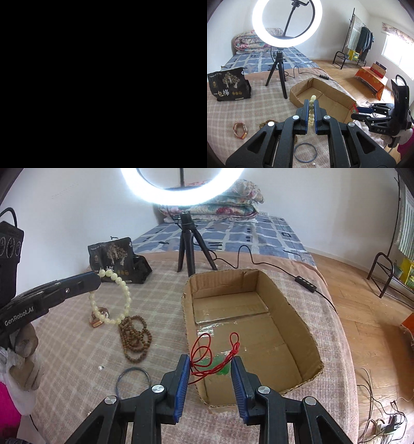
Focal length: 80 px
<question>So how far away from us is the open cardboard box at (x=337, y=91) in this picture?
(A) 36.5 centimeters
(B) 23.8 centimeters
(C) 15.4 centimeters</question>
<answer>A</answer>
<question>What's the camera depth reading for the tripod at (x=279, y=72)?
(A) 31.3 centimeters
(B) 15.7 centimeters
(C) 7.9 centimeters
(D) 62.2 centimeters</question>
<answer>A</answer>
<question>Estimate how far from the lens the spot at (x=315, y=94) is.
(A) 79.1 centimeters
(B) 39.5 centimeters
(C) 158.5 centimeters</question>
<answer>B</answer>
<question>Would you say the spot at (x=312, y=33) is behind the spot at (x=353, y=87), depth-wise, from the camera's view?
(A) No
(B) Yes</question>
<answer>A</answer>
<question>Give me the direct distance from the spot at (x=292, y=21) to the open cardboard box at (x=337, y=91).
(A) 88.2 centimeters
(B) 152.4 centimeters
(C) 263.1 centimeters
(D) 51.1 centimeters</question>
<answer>B</answer>
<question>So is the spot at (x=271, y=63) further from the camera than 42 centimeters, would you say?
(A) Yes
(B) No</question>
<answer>A</answer>
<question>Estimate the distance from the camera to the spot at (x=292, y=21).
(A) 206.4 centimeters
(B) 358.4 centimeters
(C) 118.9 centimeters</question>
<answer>C</answer>
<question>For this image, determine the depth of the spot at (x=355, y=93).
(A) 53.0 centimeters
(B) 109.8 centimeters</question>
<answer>B</answer>
